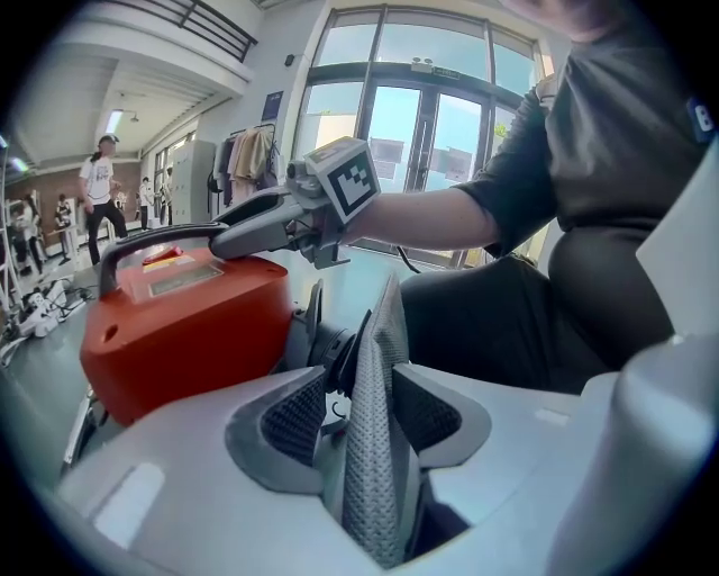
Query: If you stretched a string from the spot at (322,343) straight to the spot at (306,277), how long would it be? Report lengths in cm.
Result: 119.6 centimetres
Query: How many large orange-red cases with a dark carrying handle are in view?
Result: There is one large orange-red case with a dark handle.
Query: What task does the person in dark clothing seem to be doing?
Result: They seem to be using a hand-held gripper device to handle a hard orange-red case by its handle.
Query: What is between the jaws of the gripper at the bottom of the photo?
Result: A grey, textured item that looks like fabric or mesh is between the jaws.
